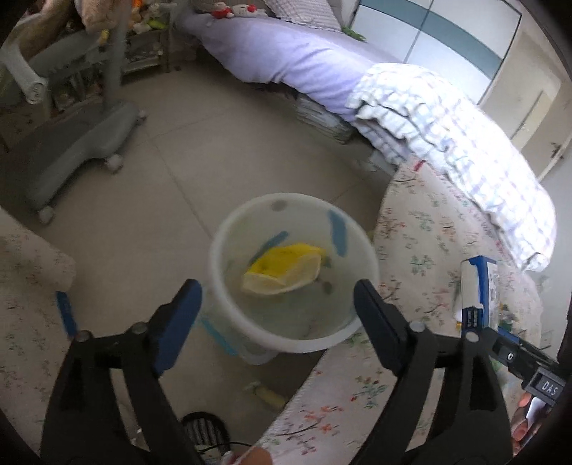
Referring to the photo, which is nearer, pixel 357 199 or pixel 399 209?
pixel 399 209

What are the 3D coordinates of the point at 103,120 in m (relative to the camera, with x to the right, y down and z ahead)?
(-0.618, -0.372, 0.534)

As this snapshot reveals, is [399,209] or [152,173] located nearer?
[399,209]

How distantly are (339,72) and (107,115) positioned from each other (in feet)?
2.65

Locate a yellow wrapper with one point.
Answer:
[282,268]

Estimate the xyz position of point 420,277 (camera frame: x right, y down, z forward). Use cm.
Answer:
(18.3, 6.6, 23.3)

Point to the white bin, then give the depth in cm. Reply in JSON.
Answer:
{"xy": [229, 304], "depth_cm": 18.2}

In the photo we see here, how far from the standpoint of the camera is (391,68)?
0.41 meters

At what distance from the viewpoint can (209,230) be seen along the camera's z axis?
0.56 metres

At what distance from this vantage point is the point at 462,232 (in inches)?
12.01

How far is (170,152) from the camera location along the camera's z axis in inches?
26.26

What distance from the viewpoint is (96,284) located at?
1.309 ft

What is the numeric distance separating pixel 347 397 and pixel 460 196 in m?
0.46

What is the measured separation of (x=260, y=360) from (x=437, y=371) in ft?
0.89

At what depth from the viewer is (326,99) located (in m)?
0.59

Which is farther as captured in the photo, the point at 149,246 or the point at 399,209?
the point at 149,246

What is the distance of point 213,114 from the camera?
83.1cm

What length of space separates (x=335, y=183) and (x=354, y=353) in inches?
25.69

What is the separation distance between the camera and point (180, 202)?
1.892ft
